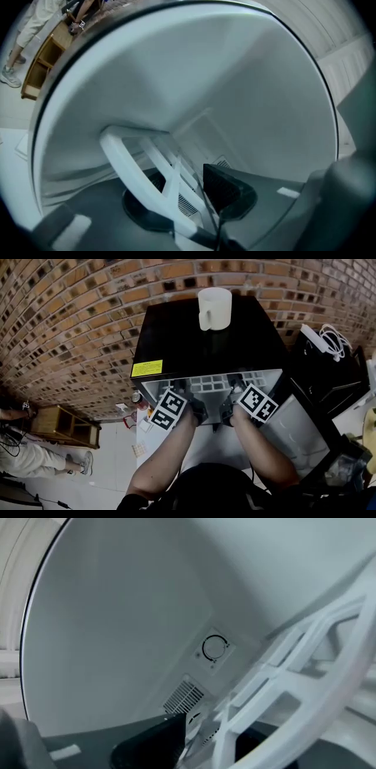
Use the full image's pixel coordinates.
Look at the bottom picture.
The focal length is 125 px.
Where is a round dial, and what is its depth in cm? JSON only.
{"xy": [214, 647], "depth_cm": 21.0}
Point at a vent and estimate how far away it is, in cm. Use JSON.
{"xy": [184, 695], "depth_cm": 22.8}
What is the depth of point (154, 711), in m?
0.244
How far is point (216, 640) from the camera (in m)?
0.209
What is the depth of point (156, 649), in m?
0.225
